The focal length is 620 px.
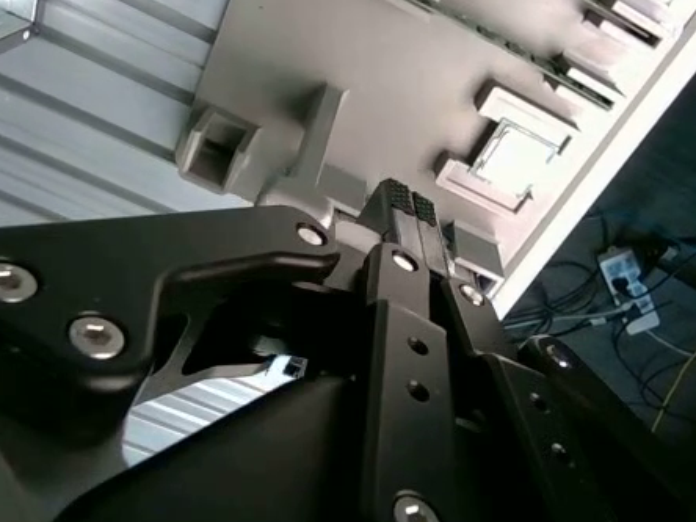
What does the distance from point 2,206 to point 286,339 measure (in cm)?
37.4

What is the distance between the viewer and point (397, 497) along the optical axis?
67 millimetres

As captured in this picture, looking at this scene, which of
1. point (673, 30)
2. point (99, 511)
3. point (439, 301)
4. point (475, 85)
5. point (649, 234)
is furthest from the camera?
point (649, 234)

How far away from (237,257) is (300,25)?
26.4 cm

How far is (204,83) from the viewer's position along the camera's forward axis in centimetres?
35.3

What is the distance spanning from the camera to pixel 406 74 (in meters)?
0.34

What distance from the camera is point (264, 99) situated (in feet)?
1.16

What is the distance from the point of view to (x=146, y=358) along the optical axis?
72mm

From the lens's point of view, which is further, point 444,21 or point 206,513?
point 444,21

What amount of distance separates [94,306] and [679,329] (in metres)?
1.54

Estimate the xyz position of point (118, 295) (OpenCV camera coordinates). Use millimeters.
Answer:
(-29, 4, 79)

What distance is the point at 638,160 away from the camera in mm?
1184

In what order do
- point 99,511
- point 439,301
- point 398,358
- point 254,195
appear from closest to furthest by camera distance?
point 99,511, point 398,358, point 439,301, point 254,195

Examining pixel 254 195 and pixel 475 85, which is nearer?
pixel 475 85

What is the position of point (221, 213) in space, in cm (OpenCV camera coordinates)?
(-2.1, -0.8, 10.6)

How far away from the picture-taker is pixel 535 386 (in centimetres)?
9.7

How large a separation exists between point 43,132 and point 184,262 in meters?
0.34

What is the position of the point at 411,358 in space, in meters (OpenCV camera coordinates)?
(0.009, 0.014, 0.091)

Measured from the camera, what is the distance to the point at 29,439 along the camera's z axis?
2.73 inches

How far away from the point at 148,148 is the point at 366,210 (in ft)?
0.85

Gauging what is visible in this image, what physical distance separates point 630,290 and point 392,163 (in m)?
1.10

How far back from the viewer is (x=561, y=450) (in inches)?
3.34

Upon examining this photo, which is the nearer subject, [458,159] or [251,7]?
[251,7]
